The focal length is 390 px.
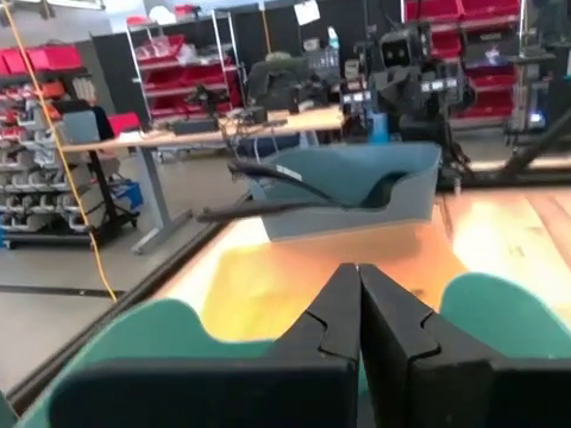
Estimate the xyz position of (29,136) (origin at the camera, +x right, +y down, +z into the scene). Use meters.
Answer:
(-1.659, -0.507, 2.671)

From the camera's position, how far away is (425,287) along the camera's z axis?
0.45 m

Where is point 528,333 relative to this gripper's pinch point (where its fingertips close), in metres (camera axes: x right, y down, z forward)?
(0.120, 0.049, 0.101)

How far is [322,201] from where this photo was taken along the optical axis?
1.845ft

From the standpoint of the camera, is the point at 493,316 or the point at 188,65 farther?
the point at 188,65

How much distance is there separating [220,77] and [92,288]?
8.141 feet

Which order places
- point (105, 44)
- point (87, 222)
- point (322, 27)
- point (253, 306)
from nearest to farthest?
point (253, 306)
point (87, 222)
point (322, 27)
point (105, 44)

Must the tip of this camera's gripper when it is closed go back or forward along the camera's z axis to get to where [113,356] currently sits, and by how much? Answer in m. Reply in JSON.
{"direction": "forward", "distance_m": 0.155}

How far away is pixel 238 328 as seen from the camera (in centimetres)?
43.8

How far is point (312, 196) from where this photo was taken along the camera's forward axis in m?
0.59

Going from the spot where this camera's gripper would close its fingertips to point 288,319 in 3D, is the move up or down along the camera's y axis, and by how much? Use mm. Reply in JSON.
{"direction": "down", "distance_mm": 100}

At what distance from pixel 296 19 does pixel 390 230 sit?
12.287 feet

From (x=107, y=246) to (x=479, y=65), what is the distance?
3414 mm

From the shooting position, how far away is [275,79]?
2.86 m

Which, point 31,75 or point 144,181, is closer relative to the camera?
point 31,75

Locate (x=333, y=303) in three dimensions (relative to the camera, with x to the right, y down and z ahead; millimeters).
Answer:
(10, 18, 78)

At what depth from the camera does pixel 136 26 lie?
4144 mm

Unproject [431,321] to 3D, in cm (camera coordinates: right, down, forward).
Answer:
(2.7, 2.0, 6.8)

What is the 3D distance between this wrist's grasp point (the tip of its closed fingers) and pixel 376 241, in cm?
38.2

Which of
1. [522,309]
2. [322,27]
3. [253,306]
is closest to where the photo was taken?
[522,309]

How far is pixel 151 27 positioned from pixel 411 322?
184.17 inches

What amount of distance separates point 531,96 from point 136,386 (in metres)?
3.95

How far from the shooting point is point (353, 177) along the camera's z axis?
2.129 ft

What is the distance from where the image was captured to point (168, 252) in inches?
103.86

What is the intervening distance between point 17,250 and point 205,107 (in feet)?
5.87

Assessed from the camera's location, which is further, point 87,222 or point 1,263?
point 1,263

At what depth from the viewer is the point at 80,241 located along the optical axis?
9.442ft
